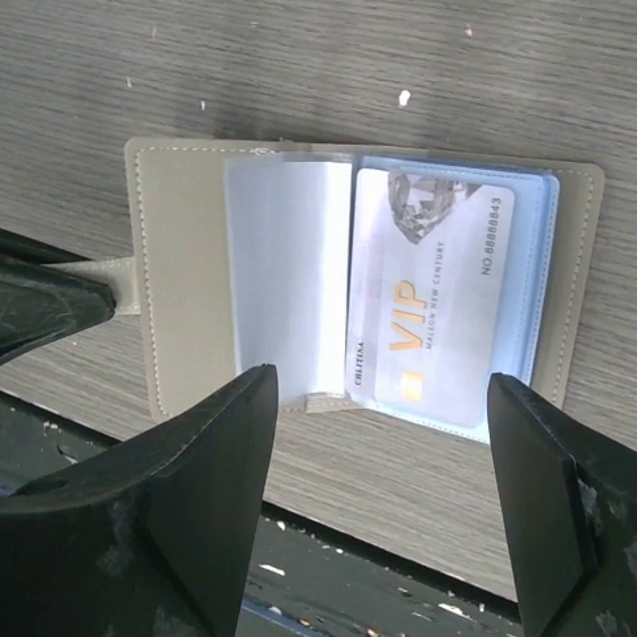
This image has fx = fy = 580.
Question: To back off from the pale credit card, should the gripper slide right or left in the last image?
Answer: left

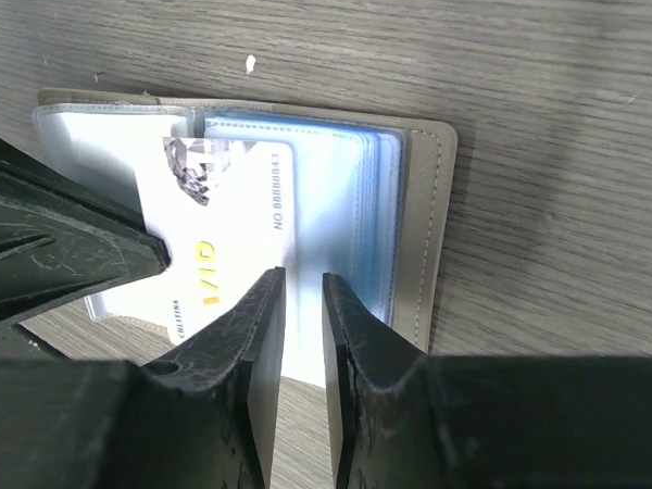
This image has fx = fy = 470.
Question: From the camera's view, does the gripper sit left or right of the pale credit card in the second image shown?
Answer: right

